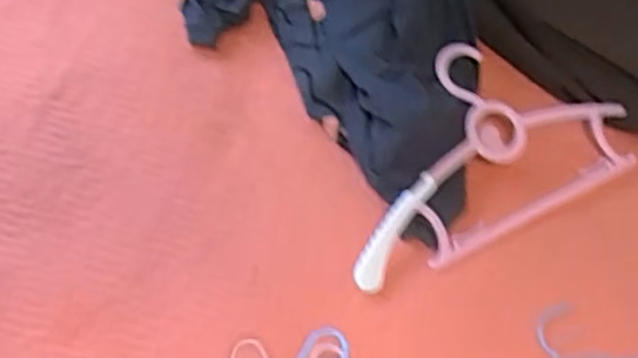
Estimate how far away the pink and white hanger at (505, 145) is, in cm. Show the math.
Endpoints: (467, 44), (367, 294)
Physical size ≈ 24.3 cm
Apparent size = √((467 - 367)² + (294 - 44)²) = 269 px
Focal length ≈ 760 px
Depth = focal length · physical size / apparent size = 760 · 24.3 / 269 = 68.7 cm
